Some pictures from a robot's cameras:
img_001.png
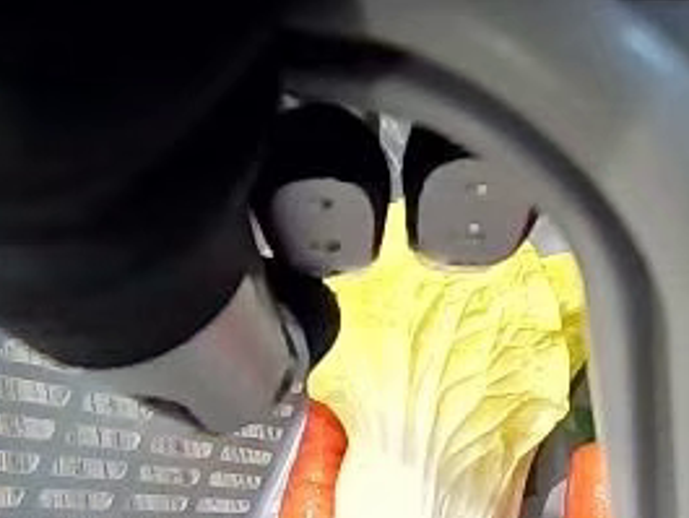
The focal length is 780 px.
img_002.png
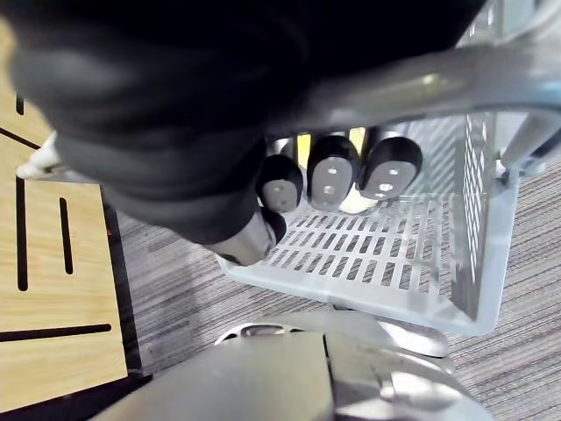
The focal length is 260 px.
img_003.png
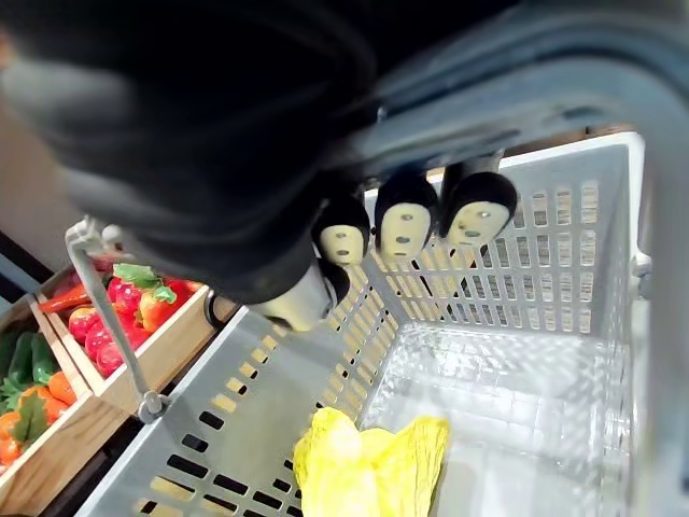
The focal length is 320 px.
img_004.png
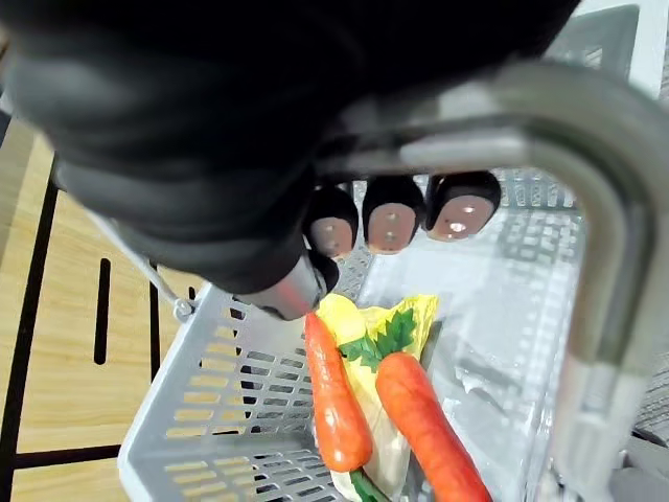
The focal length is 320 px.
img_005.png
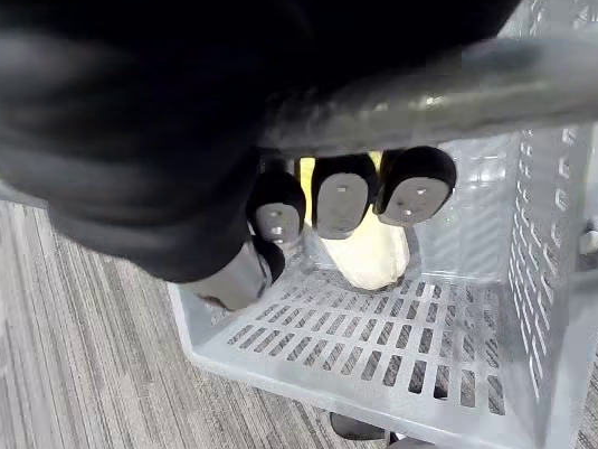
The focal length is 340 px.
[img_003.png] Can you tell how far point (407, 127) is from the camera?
approximately 6.7 cm

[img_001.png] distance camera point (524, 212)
approximately 7.8 cm

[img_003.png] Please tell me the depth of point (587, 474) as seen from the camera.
approximately 24.8 cm

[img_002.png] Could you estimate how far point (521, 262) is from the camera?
approximately 50.6 cm

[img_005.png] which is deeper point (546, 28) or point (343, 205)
point (546, 28)

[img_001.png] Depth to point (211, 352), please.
approximately 8.0 cm

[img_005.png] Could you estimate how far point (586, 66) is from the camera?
approximately 5.4 cm

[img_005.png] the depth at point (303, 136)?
approximately 6.8 cm

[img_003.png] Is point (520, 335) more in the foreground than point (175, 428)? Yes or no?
no

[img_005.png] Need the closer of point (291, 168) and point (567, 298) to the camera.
point (291, 168)

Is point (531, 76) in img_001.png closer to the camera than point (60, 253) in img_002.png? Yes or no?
yes

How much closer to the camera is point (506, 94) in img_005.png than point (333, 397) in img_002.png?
2.7 cm

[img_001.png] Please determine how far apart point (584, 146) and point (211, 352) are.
approximately 4.3 cm

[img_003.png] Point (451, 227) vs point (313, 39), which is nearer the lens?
point (313, 39)

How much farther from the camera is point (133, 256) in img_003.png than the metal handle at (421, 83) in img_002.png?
2.0 cm

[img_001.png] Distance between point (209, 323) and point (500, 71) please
approximately 3.7 cm

